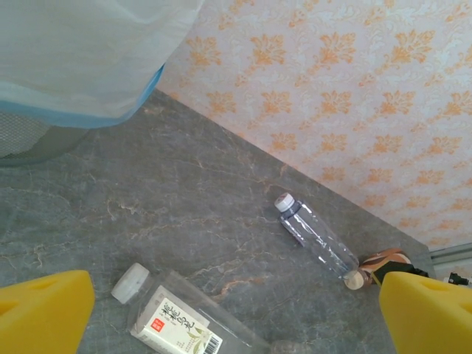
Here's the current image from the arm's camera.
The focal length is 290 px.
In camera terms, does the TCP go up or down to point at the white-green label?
down
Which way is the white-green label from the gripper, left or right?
left
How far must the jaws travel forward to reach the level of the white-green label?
0.122 m
